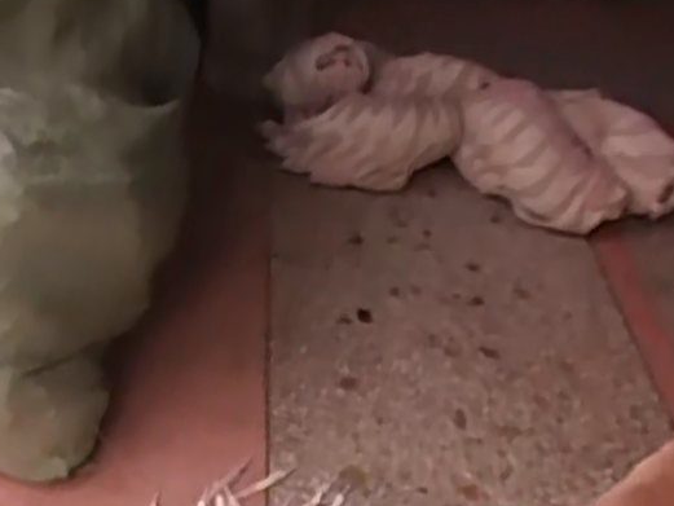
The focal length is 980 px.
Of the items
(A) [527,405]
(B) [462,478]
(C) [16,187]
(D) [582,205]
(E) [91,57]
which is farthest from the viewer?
(D) [582,205]

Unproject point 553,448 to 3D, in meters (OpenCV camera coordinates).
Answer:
(0.284, 0.258, 1.343)

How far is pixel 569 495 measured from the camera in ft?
4.201

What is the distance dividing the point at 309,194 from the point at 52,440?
0.747m

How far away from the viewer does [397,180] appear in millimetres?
1840

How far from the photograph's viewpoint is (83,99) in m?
1.079

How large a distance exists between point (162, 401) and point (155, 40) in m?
0.447

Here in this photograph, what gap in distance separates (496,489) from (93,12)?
758 mm

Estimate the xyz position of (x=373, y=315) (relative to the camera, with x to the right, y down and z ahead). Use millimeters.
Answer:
(54, 94, 1512)

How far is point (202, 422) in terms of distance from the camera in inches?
48.48

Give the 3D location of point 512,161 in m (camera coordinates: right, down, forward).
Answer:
(0.315, -0.166, 1.786)

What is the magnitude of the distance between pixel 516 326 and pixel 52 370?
0.731 m

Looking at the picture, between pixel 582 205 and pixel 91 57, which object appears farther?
pixel 582 205

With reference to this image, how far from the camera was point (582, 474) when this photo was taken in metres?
1.315

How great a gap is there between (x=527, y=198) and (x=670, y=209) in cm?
24.3

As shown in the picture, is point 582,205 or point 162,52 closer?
point 162,52

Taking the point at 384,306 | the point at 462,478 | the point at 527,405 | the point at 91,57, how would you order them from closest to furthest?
the point at 91,57, the point at 462,478, the point at 527,405, the point at 384,306

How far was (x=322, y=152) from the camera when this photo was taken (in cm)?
173.1

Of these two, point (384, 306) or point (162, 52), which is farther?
point (384, 306)

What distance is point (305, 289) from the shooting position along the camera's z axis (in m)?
1.510

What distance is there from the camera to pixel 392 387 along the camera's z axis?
135.3 cm

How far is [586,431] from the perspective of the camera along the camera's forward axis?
1372 mm

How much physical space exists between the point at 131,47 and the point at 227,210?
27.9 cm
